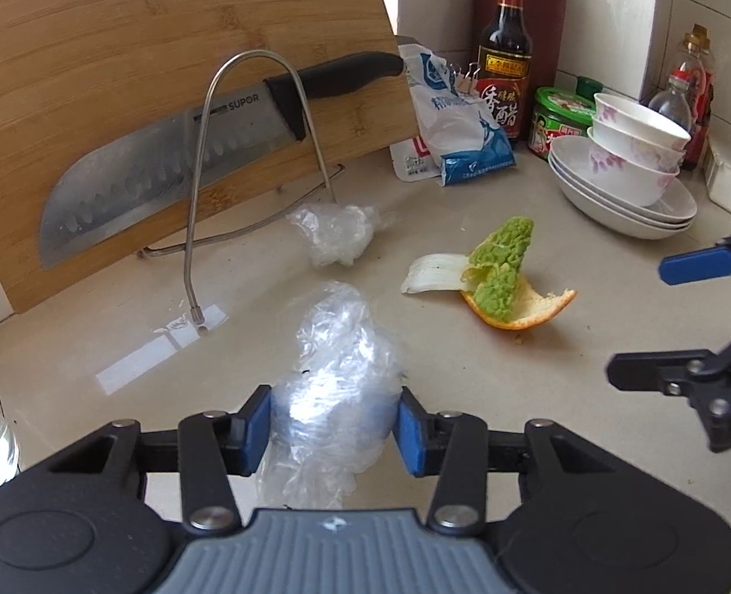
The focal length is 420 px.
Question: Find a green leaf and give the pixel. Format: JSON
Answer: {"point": [500, 277]}

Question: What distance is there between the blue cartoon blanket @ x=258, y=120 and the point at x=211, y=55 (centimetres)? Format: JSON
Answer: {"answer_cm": null}

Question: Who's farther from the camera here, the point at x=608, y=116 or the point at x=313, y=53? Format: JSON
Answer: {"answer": "point at x=608, y=116"}

